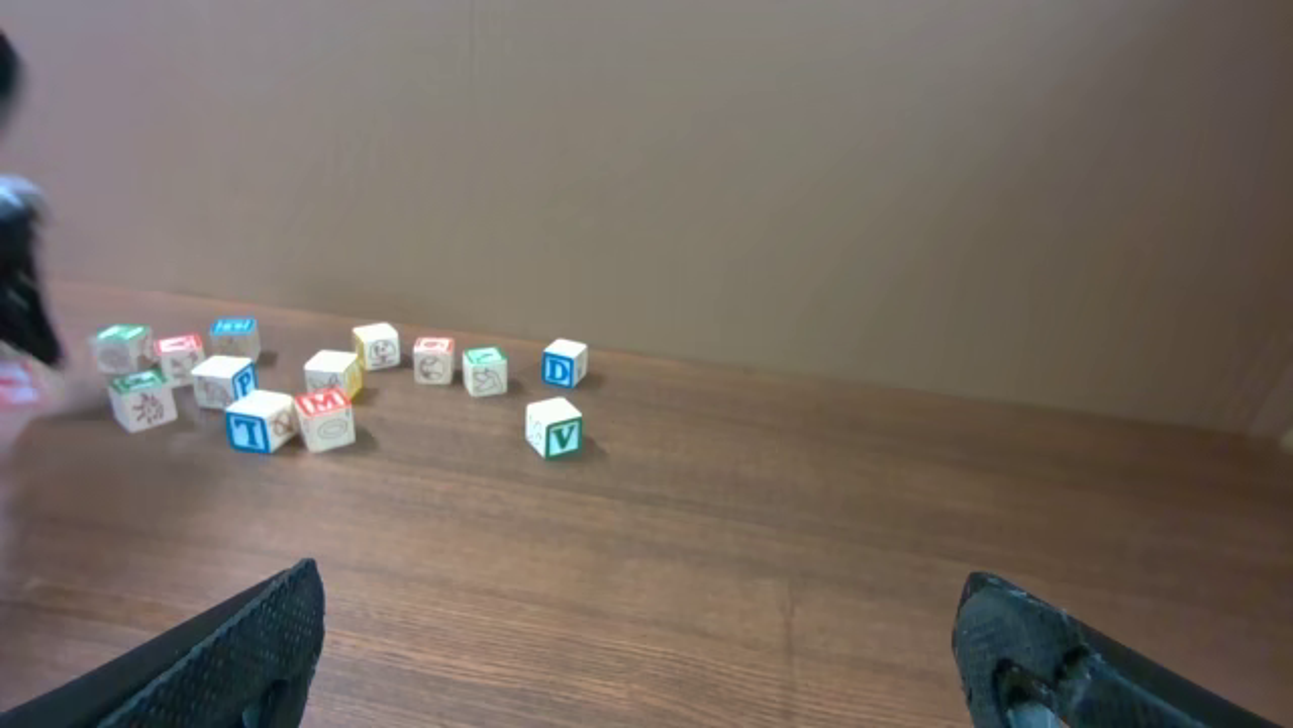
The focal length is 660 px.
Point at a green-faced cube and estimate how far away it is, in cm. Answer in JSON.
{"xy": [142, 395], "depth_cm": 43.1}
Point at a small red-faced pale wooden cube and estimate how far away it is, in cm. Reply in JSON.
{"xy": [176, 350], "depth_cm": 48.6}
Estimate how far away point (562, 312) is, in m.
0.63
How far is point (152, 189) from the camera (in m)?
0.64
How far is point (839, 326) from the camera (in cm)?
59.5
